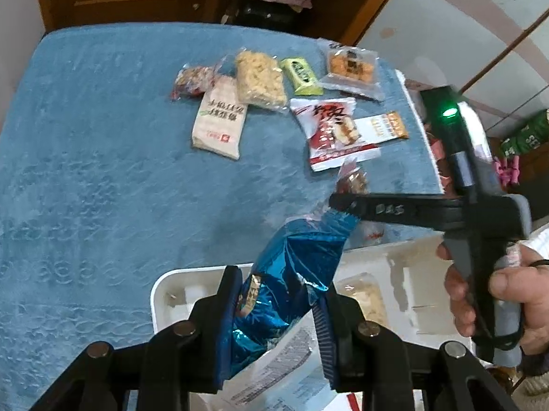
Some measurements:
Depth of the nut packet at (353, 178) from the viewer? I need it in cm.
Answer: 27.9 cm.
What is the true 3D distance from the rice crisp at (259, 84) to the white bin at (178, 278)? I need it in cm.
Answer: 25.3 cm.
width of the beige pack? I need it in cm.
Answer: 5.8 cm.
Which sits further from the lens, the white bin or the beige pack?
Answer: The beige pack.
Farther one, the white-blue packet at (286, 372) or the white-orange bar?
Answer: The white-orange bar.
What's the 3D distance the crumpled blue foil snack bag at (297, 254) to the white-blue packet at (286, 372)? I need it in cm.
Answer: 20.2 cm.
